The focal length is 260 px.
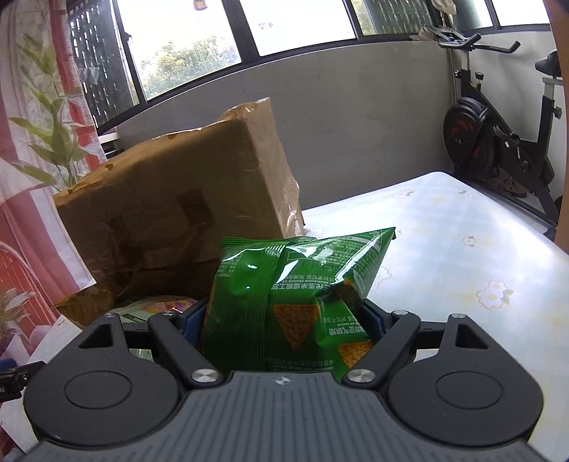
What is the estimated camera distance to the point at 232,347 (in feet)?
0.324

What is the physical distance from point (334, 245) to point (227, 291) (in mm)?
51

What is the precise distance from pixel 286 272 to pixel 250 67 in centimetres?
157.0

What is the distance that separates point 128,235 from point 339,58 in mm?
1572

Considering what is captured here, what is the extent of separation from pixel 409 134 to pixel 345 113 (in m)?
0.486

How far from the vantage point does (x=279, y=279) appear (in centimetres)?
10.2

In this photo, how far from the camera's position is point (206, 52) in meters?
1.331

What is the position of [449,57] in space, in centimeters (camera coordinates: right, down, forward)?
(117.8, -125.9, 128.3)

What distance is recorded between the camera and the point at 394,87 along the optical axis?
1.408m

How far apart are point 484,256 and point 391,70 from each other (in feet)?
5.261

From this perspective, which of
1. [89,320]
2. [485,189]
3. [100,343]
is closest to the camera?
[100,343]

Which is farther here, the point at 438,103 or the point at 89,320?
the point at 438,103

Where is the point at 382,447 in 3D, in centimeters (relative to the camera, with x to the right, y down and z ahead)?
(1.8, 3.8, 3.4)

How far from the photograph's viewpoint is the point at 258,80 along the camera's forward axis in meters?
1.331

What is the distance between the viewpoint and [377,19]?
4.338ft

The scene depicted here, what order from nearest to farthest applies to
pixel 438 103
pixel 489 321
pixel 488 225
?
pixel 489 321, pixel 488 225, pixel 438 103

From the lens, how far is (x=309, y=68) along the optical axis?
132.6 centimetres

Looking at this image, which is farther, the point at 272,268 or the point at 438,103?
the point at 438,103

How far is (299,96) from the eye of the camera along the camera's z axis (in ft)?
4.592

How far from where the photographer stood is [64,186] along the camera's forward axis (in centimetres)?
58.4

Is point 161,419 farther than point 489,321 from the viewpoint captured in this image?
No

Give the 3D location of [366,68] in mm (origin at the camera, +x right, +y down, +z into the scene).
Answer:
(510, -1028, 1347)

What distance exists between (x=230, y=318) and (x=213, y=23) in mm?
1838
